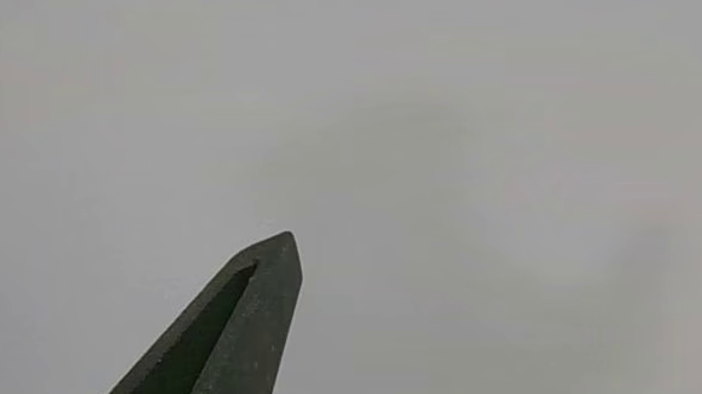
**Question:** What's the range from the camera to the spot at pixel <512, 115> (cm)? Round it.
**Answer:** 23 cm.

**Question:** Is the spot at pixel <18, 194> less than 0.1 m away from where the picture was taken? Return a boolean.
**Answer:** False

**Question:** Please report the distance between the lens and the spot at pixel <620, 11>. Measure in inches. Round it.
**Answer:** 8 in.

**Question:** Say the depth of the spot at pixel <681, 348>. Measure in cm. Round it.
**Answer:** 24 cm.

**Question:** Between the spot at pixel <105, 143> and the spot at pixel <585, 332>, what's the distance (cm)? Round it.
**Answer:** 17 cm.

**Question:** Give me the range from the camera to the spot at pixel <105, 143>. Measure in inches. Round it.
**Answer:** 11 in.

